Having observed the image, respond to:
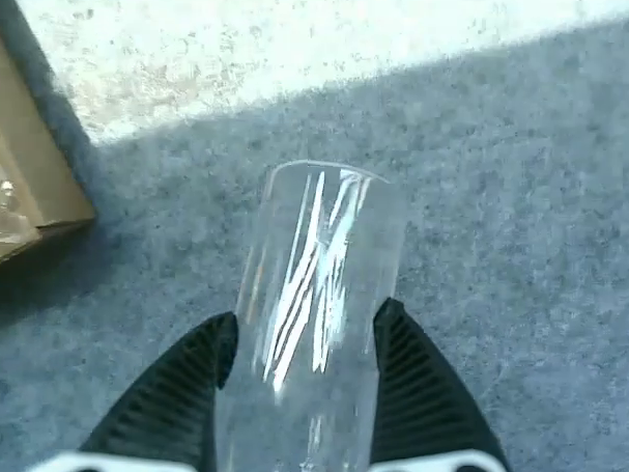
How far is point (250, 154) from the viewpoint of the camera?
19.8cm

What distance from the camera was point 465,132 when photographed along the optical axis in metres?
0.197

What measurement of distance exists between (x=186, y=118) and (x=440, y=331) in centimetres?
14.3

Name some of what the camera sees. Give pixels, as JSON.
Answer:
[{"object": "clear bottle", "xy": [323, 244]}]

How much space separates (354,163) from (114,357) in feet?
0.440

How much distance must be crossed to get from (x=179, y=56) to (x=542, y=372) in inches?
8.16

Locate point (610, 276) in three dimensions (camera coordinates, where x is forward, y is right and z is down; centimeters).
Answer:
(20.1, 12.8, 1.7)

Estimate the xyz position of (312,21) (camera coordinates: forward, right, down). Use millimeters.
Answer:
(195, -1, -89)

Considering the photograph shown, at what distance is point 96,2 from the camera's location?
0.642 ft

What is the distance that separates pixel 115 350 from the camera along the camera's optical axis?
205 millimetres

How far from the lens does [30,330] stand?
20.4 centimetres

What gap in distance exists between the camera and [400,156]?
0.198 metres

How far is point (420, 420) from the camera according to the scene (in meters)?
0.087

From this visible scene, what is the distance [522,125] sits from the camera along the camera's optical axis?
0.197 meters

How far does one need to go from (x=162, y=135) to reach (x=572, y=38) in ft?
0.580
